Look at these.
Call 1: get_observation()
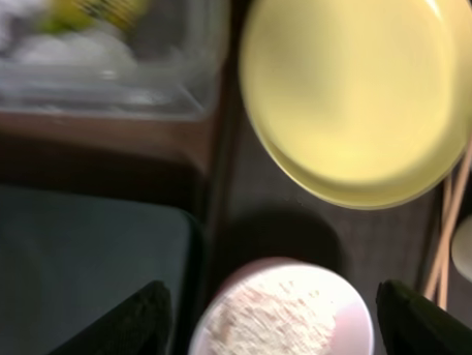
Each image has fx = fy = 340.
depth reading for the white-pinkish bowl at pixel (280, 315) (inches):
9.5
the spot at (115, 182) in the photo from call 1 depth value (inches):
9.0
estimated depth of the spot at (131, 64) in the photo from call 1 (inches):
8.7
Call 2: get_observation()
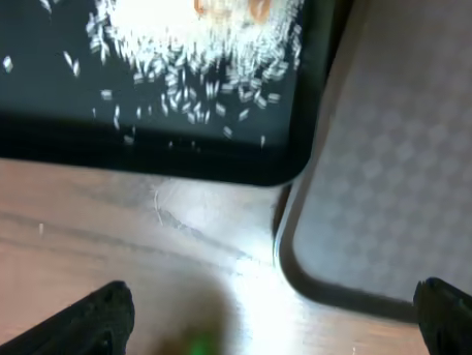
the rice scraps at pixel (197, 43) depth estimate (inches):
8.1
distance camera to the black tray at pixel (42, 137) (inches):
8.8
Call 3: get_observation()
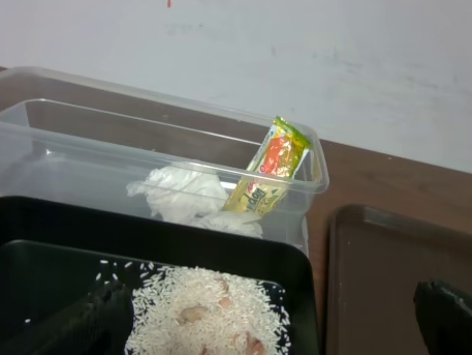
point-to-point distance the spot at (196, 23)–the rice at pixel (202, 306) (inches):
17.2
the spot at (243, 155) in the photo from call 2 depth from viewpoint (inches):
8.8
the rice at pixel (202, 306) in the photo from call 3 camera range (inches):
10.4
